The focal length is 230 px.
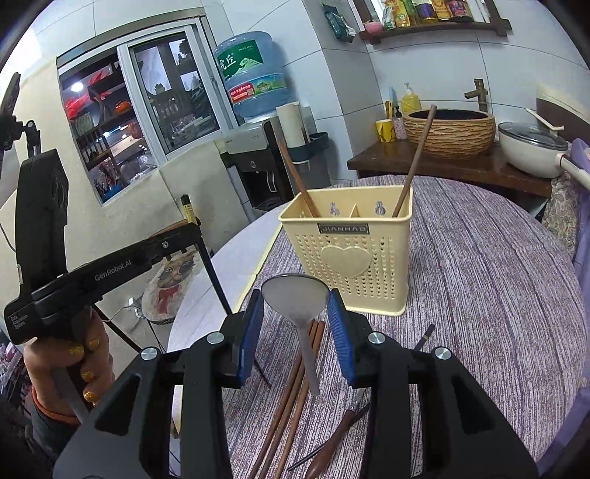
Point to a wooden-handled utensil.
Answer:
[332, 442]

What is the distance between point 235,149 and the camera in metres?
0.940

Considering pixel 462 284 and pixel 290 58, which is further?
pixel 290 58

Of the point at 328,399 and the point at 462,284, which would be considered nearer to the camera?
the point at 328,399

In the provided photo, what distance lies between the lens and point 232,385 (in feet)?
0.202

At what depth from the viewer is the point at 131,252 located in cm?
10.3

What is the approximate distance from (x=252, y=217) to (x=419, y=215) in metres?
0.919

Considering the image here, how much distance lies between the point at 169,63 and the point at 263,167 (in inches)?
30.48

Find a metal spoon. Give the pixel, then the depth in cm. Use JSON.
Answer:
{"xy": [297, 299], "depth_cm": 13.0}

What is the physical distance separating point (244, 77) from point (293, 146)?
0.360 m

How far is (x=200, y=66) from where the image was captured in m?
0.812

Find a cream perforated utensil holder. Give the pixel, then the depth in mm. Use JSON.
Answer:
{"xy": [354, 251], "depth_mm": 230}

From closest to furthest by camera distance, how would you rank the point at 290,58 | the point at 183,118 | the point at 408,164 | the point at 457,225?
the point at 457,225 → the point at 408,164 → the point at 290,58 → the point at 183,118

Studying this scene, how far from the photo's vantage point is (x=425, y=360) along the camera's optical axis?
6.3cm

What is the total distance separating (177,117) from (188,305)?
3.045ft

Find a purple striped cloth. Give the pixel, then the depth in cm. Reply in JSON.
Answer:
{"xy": [479, 280], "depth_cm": 25.2}

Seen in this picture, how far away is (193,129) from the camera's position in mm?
943

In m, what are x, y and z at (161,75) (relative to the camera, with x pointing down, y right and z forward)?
(-0.789, -0.650, 0.741)

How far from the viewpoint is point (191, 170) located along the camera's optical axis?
931 mm

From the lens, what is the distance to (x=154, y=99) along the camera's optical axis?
761mm

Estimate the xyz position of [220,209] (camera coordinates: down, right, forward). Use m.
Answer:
(-0.141, -0.370, 1.066)
